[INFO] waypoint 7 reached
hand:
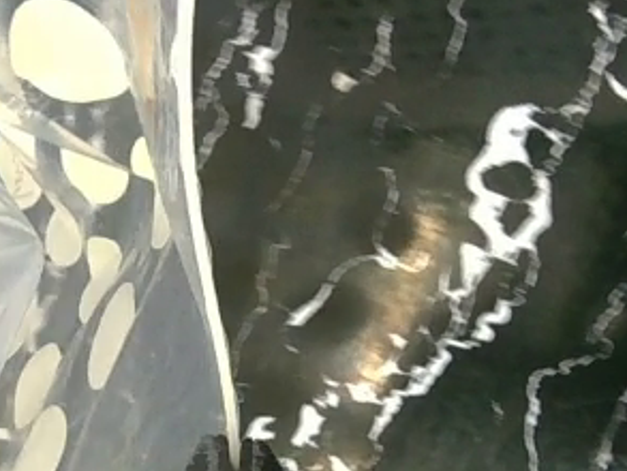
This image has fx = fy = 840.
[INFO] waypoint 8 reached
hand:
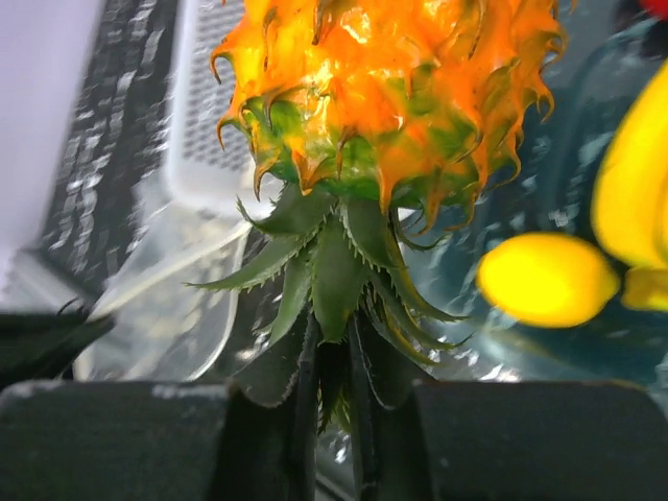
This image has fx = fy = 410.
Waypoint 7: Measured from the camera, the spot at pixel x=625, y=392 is 9.2 inches away.
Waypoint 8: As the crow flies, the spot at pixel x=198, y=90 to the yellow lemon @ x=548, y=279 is 14.1 inches.
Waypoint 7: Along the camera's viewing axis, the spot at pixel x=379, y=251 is 10.5 inches out.
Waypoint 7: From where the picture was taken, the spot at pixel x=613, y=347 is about 9.3 inches away.
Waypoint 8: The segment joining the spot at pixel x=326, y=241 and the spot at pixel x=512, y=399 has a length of 3.9 inches.
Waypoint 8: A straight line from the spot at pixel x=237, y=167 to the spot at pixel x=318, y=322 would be 14.4 inches long.
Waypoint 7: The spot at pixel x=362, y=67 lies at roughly 10.8 inches from the camera.
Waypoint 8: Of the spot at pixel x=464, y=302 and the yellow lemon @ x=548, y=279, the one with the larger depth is the spot at pixel x=464, y=302.
